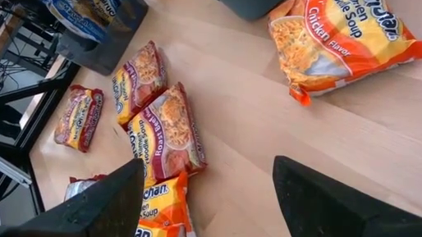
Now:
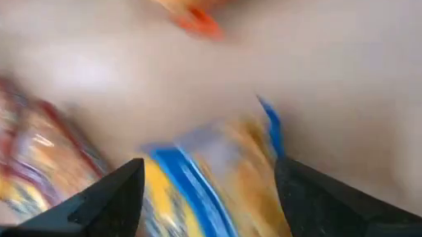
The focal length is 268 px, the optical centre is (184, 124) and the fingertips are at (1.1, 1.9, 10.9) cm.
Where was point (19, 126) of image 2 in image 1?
[160, 90]
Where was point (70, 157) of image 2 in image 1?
[182, 120]
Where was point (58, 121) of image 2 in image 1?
[184, 98]
